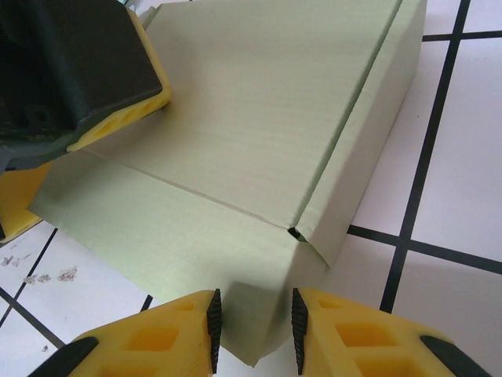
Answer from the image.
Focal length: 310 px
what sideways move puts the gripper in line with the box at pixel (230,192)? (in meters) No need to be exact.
left by 0.01 m
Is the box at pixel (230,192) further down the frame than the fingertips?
no
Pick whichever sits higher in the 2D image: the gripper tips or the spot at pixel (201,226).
the spot at pixel (201,226)
